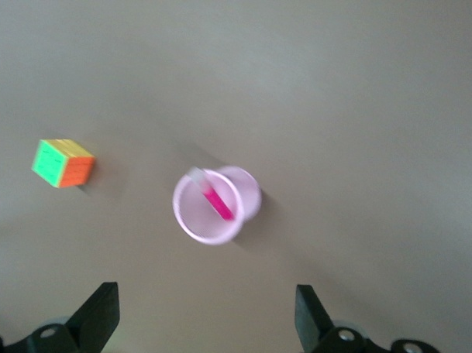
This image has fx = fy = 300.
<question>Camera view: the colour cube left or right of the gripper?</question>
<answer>Left.</answer>
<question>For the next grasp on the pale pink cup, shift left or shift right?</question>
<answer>Left.</answer>
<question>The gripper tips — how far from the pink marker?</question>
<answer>23.7 centimetres.</answer>
